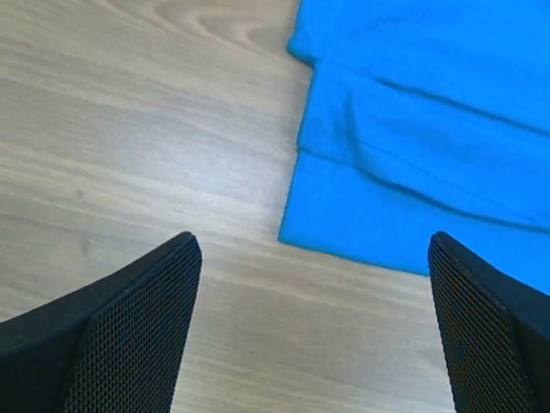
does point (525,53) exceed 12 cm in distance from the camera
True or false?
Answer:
True.
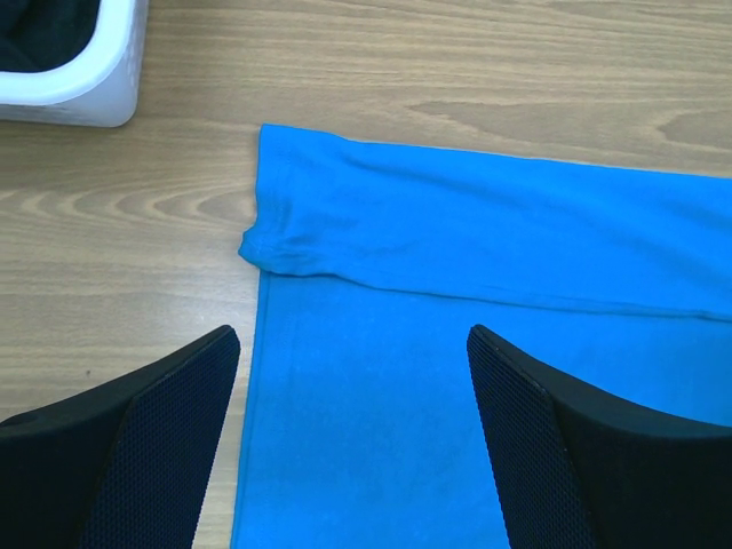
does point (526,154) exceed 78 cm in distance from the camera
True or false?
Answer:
False.
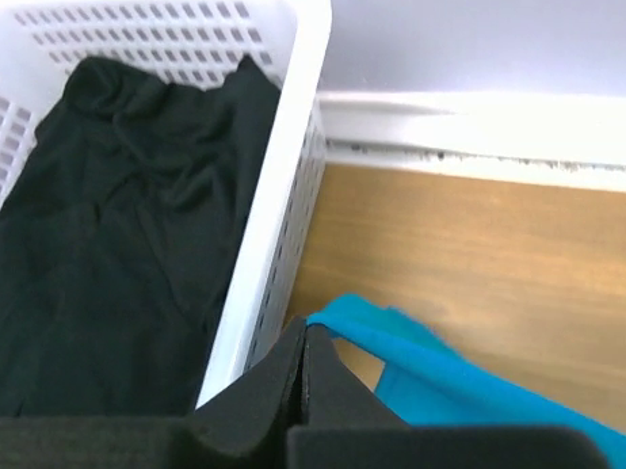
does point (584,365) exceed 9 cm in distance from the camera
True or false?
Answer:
True.
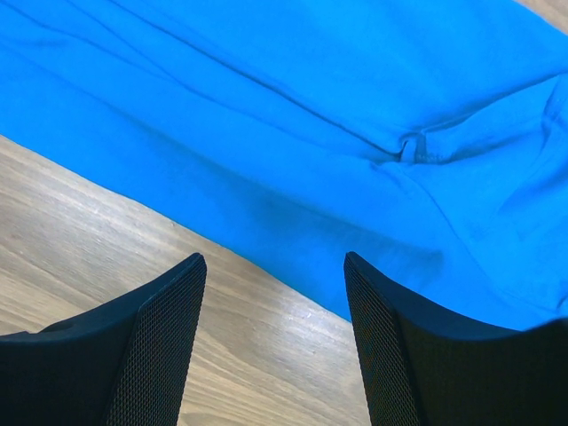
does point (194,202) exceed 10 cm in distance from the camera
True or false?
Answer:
True.
